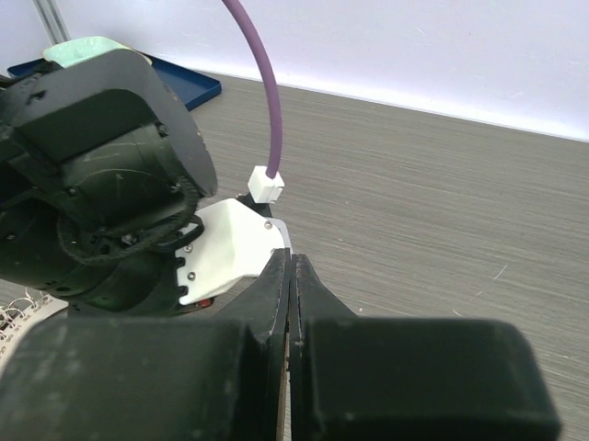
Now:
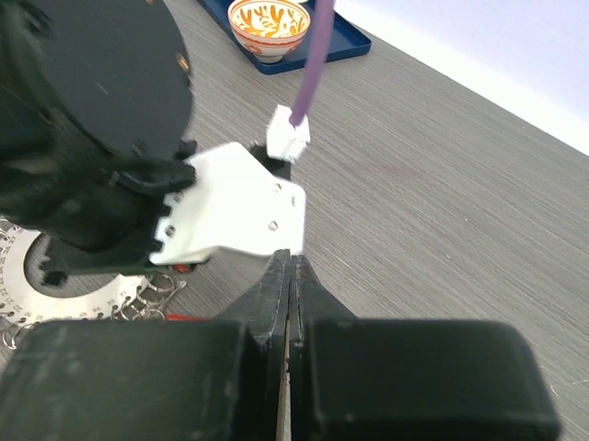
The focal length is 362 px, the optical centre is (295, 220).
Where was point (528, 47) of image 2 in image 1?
[347, 44]
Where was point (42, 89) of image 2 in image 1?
moved
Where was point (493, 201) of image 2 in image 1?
[365, 178]
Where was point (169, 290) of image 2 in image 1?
hidden
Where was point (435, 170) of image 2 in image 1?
[308, 171]
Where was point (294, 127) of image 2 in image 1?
moved
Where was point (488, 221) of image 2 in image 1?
[365, 197]
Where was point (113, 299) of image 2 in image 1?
hidden
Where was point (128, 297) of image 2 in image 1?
hidden
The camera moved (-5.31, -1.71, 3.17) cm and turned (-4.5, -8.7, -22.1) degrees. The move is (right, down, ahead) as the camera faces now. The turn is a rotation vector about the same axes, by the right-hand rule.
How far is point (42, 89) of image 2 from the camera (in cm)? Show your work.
Same point in image 1: it moved, so can't triangulate
Estimated depth ≈ 8.5 cm
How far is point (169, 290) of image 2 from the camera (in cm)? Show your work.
Same point in image 1: hidden, so can't triangulate
Estimated depth ≈ 30.5 cm
